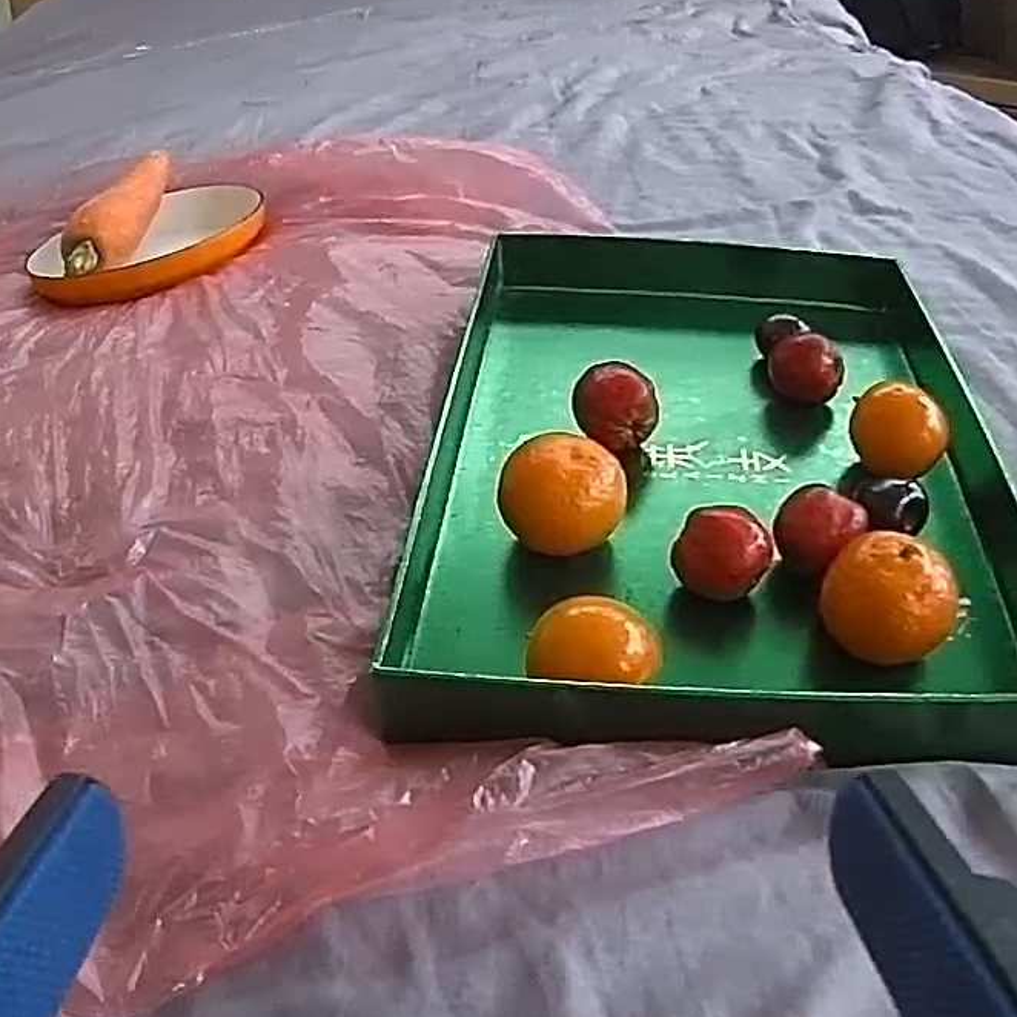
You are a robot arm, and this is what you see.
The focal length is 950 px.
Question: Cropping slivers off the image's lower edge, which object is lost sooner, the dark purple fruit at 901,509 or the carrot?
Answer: the dark purple fruit

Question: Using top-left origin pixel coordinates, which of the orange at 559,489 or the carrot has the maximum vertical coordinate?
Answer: the orange

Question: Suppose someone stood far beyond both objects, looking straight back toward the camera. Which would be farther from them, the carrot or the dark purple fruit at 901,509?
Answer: the dark purple fruit

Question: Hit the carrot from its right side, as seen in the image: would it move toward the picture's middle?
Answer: no

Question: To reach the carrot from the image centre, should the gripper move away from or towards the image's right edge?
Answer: away from

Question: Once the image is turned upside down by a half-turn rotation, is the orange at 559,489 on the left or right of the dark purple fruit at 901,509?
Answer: right

